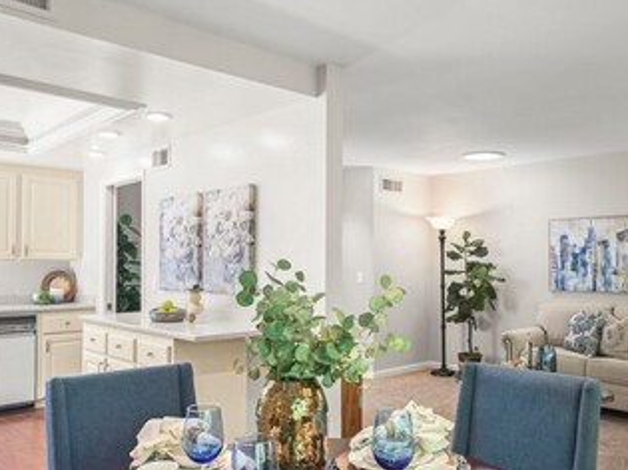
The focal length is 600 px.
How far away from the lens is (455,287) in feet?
21.9

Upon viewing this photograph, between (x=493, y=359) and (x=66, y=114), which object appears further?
(x=493, y=359)

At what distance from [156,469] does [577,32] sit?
2.76m

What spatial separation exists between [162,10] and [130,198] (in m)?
4.49

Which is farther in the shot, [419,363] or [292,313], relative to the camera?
[419,363]

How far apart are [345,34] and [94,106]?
1913 millimetres

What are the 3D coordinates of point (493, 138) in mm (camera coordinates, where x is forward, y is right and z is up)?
(5357, 1621, 864)

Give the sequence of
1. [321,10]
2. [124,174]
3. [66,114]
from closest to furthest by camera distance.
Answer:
1. [321,10]
2. [66,114]
3. [124,174]

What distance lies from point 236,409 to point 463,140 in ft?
10.7

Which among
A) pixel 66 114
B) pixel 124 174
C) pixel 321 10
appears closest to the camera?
pixel 321 10

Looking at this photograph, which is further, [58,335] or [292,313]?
[58,335]

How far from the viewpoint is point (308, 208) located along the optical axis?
3.46 m

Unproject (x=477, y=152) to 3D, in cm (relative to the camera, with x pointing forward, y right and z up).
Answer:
(603, 166, 83)

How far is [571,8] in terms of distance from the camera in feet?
8.77

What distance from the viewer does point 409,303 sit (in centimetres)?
718

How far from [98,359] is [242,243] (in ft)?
4.83

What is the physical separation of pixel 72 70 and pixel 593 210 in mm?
5042

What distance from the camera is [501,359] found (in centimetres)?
664

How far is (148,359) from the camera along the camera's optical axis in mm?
3714

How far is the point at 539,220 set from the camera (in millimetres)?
6447

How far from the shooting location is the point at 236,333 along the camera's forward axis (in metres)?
3.48

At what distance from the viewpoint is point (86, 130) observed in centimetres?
442

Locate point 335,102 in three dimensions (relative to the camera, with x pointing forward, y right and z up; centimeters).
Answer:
(347, 13, 76)
